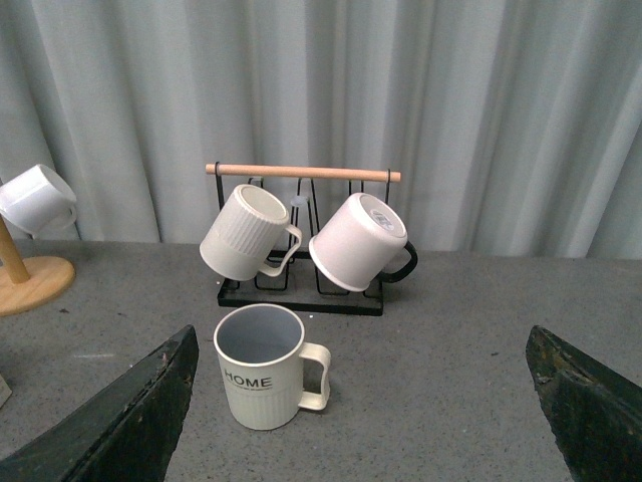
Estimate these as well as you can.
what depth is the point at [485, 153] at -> about 630 millimetres
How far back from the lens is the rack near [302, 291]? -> about 579 millimetres
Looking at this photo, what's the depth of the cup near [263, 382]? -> about 347 millimetres
